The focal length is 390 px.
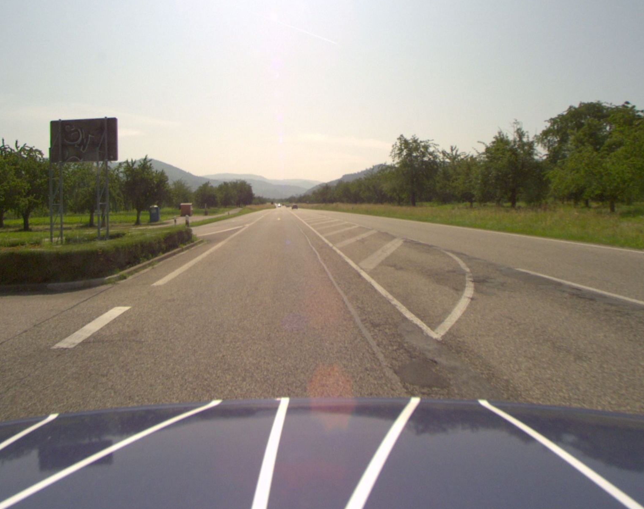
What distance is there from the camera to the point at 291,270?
9.68m

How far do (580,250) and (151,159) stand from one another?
43.8 m

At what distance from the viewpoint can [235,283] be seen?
8149 millimetres

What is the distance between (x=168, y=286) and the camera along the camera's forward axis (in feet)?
26.2

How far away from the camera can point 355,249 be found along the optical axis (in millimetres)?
13583

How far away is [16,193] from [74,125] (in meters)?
26.2

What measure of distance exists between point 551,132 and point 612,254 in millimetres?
74156

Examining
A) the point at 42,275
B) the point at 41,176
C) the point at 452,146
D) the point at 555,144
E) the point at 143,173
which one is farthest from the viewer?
the point at 555,144

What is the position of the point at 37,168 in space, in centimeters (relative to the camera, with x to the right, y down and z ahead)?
(-2703, -807, 3344)

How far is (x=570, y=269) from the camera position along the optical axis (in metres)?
9.31

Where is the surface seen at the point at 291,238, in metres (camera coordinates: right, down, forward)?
(-1.54, -0.79, 18.00)

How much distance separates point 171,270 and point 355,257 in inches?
206

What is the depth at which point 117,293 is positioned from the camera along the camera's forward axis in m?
7.39

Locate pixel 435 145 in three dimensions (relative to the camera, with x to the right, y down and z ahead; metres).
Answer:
(15.36, -15.16, 53.22)

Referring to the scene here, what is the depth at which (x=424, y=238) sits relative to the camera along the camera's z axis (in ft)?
54.4

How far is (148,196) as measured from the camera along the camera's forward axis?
43.2 metres

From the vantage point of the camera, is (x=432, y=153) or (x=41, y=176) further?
(x=432, y=153)

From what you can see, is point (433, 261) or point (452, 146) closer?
point (433, 261)

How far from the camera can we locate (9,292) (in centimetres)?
710

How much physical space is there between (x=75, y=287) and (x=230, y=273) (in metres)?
3.31

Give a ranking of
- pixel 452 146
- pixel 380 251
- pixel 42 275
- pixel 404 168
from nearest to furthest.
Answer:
pixel 42 275 → pixel 380 251 → pixel 404 168 → pixel 452 146

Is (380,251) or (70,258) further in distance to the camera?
(380,251)

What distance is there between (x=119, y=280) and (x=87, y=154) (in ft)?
17.2
